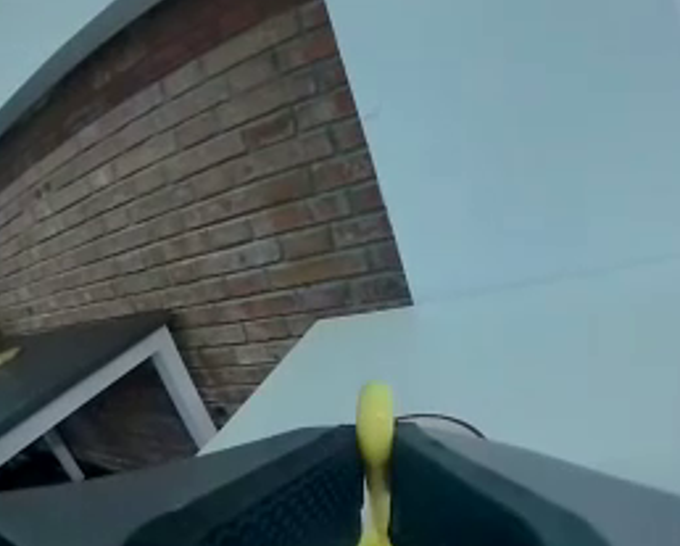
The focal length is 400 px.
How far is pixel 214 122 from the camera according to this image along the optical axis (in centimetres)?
76.3

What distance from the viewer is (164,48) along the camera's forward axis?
74.2 centimetres

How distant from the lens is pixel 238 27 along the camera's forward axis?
672 mm

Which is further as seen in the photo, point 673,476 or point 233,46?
point 233,46

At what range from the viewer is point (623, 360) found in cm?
27.5

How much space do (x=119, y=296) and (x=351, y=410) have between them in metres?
0.939

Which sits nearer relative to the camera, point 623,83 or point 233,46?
point 623,83

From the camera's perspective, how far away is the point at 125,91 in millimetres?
817

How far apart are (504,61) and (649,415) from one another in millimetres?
377

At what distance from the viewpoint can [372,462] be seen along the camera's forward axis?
0.105 metres

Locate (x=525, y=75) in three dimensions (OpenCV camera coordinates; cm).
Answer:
(20.5, -21.9, 38.1)

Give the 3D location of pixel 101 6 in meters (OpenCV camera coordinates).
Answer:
(-0.470, -0.494, 0.614)

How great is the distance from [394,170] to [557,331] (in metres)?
0.271

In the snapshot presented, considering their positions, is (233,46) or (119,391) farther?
(119,391)

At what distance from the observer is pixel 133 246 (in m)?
0.972

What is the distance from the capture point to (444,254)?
497 mm

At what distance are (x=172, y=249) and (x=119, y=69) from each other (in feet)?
1.440

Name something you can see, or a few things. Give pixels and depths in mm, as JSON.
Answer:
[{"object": "yellow brush", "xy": [378, 476], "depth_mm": 106}]
